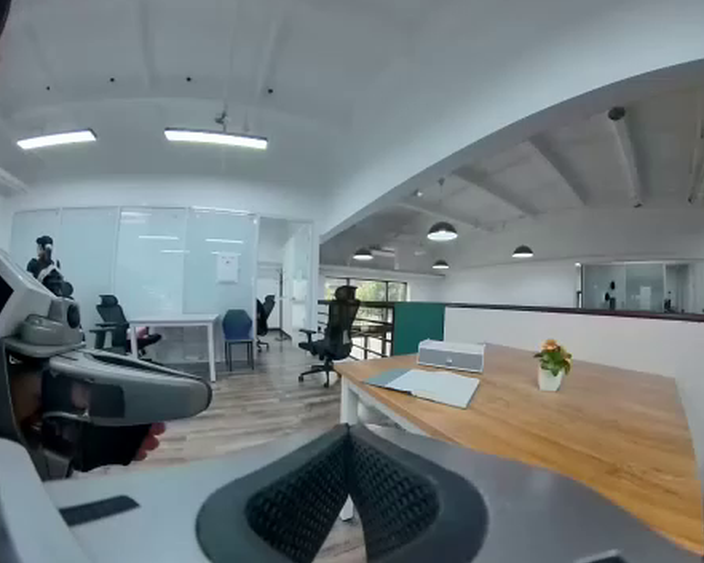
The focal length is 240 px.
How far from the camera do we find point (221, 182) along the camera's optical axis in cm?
354.4

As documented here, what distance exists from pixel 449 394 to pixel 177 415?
626mm

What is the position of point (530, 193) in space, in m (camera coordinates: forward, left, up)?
(4.375, -3.755, 1.936)

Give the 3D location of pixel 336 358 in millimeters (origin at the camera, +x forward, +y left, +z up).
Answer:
(2675, 183, -878)

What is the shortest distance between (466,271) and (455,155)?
479.8cm

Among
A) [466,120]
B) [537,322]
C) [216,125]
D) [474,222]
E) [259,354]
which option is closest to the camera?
[537,322]

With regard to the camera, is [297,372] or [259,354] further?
[259,354]

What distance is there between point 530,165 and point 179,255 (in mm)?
5968

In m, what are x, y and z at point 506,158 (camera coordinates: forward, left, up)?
(3.503, -2.575, 2.115)

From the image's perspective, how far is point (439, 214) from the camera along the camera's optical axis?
17.764ft

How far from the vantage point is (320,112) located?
10.190ft

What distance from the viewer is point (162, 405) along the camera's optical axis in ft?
0.35

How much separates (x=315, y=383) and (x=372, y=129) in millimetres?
3267

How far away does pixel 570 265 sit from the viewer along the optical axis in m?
4.28

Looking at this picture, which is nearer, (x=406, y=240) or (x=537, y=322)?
(x=537, y=322)

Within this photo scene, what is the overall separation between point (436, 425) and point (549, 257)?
6.10 meters

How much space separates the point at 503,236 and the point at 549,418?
6429 millimetres

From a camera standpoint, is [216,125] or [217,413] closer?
[217,413]

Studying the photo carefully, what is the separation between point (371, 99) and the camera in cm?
288.6

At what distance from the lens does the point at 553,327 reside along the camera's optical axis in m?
1.01

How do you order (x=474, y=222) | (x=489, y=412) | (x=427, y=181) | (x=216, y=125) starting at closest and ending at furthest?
(x=489, y=412), (x=427, y=181), (x=216, y=125), (x=474, y=222)

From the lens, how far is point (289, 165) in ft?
13.12

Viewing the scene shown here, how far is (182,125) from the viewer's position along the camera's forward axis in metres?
2.75
